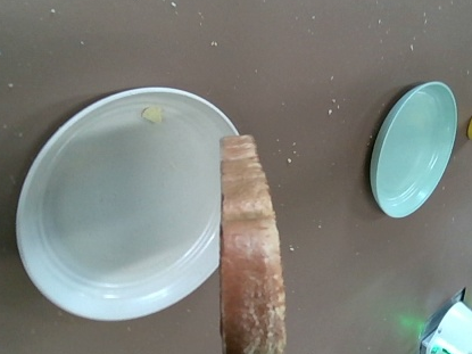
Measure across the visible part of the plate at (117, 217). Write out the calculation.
True span ≈ 19.0 cm
Edges: (106, 319), (138, 89)
Span in pixels = √((138 − 106)² + (319 − 89)²) = 232 px
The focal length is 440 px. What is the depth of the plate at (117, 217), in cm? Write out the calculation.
Distance from the camera = focal length × true span ÷ span in pixels = 440 × 19.0 ÷ 232 = 36.0 cm
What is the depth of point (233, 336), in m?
0.12
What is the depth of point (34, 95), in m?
0.29
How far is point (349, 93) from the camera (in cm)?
51.7
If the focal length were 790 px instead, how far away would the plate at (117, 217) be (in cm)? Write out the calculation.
Distance from the camera = focal length × true span ÷ span in pixels = 790 × 19.0 ÷ 232 = 64.7 cm
